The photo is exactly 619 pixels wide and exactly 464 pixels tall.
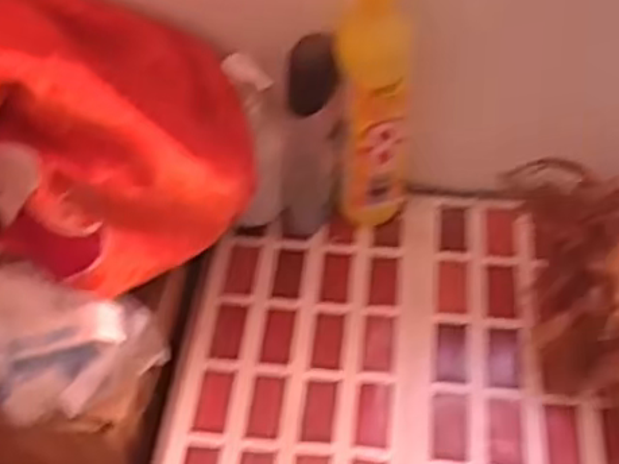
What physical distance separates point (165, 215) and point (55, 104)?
0.10 m

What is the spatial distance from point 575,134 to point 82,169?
0.82 m

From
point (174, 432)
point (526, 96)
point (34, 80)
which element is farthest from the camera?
point (526, 96)

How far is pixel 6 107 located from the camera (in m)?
0.50

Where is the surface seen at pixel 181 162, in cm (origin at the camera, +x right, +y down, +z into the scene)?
(-8.4, -4.6, 54.9)

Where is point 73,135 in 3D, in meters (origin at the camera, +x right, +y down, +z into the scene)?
(-0.145, -0.059, 0.512)

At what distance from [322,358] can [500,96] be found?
71.4 cm

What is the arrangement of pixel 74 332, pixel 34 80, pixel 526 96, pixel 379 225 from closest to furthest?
pixel 34 80, pixel 74 332, pixel 379 225, pixel 526 96

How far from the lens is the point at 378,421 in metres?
0.60

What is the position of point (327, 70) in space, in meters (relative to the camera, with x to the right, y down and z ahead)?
(0.013, -0.118, 0.614)

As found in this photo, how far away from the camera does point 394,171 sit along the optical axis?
2.204 ft

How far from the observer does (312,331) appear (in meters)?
0.66

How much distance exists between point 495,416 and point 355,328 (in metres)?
0.12

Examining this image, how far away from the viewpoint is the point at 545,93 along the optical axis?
1.18 m

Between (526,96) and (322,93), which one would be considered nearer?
(322,93)

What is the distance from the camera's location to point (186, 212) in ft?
1.84

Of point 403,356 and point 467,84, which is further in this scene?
point 467,84

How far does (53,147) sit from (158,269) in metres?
0.12

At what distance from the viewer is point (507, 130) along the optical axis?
4.077ft

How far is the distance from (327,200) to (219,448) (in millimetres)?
232

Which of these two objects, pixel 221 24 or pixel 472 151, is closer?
pixel 221 24

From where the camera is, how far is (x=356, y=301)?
26.51 inches

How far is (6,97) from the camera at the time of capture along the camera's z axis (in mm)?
499
